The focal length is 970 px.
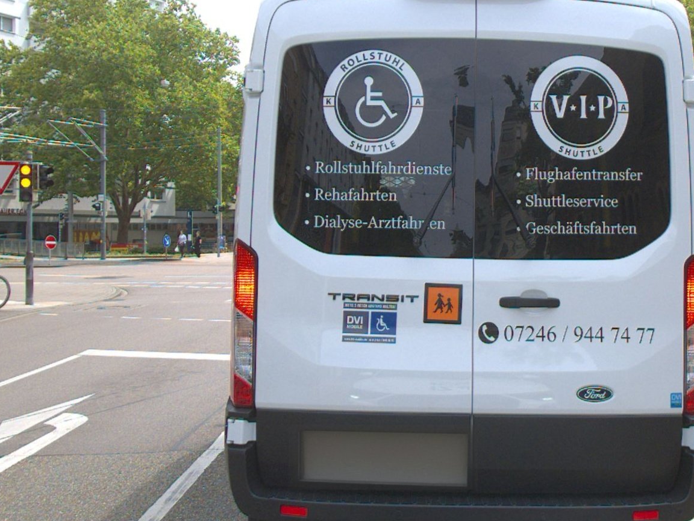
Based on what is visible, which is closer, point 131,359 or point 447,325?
point 447,325

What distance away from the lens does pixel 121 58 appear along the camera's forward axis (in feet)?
238

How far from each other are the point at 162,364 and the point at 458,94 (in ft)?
29.2

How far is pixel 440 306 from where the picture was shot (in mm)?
3748

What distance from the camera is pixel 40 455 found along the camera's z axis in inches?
277

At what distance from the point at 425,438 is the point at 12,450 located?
461 centimetres

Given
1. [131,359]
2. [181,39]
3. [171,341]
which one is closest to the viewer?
[131,359]

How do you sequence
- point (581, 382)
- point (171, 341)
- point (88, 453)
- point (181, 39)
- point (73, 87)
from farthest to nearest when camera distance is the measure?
point (181, 39) → point (73, 87) → point (171, 341) → point (88, 453) → point (581, 382)

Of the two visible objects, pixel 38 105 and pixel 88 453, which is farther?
pixel 38 105

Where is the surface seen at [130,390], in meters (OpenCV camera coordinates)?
(-2.18, 1.25, 10.16)

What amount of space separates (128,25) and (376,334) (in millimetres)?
78780

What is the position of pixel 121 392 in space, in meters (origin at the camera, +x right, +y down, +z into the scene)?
(-2.22, 1.24, 9.97)

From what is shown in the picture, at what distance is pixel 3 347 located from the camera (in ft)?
48.2

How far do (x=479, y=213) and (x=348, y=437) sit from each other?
98cm

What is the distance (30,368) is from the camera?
40.6 ft

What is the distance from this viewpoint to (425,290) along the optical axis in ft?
12.3

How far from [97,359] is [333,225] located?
985cm

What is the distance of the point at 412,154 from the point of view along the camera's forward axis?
3733mm

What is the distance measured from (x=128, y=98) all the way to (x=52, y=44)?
8545 mm

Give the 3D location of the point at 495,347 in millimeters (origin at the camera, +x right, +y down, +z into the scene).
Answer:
(564, 316, 3679)

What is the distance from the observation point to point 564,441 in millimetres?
3665

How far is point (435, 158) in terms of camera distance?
383 cm
